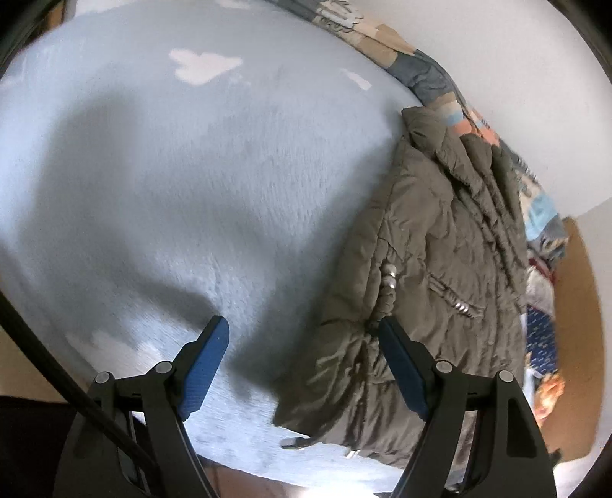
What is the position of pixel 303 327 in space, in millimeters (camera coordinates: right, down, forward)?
(0, 46, 148)

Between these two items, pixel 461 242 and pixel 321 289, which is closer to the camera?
pixel 321 289

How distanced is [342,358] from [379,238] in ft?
0.27

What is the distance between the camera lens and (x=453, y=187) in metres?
0.29

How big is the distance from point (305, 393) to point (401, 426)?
0.229 ft

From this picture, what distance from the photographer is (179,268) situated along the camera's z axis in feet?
0.40

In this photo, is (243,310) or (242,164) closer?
(243,310)

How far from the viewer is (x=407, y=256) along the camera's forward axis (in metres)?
0.17

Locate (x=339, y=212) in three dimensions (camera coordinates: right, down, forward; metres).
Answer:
(0.029, -0.037, 0.196)

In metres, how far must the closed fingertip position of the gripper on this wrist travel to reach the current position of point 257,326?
0.03

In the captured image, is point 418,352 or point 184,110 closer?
point 418,352

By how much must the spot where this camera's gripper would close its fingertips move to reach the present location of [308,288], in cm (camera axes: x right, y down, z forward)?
(0.3, -1.3, 2.8)

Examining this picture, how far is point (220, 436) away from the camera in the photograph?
101mm

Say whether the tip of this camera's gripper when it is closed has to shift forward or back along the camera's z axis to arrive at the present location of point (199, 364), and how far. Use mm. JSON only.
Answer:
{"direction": "back", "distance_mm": 57}

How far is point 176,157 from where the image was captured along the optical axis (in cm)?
14.0

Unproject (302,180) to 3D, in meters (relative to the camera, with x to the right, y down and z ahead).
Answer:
(-0.002, -0.062, 0.187)

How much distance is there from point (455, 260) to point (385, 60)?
62.6 cm

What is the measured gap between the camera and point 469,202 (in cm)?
29.4

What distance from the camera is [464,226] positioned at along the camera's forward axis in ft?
0.83

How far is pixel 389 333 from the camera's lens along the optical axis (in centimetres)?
9.3

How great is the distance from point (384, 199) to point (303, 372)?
14.2cm

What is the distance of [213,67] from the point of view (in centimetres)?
18.6

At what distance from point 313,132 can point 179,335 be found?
214mm

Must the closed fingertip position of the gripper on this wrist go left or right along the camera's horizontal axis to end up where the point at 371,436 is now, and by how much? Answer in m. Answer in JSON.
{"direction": "right", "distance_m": 0.039}

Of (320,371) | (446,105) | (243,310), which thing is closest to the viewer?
(320,371)

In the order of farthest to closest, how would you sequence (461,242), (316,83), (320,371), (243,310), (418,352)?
(316,83) → (461,242) → (243,310) → (320,371) → (418,352)

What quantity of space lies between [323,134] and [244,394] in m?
0.24
